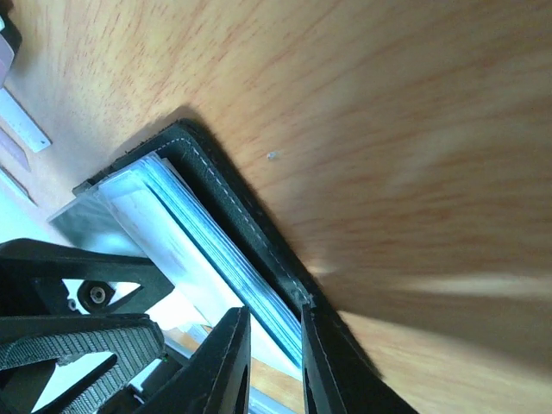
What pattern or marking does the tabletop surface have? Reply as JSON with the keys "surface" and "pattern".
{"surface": "tabletop", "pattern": "wood grain"}

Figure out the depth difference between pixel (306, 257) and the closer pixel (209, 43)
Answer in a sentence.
In this image, pixel (306, 257) is behind pixel (209, 43) by roughly 29 mm.

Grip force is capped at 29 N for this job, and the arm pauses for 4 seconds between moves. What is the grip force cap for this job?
The grip force is capped at 29 N.

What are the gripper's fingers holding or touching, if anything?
The fingertips are at the clear plastic sleeves and the black edge of a small wallet-like holder.

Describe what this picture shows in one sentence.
A black robotic gripper reaches toward a black stitched holder with clear plastic sleeves lying on a light brown wooden surface, with a few other items at the left edge.

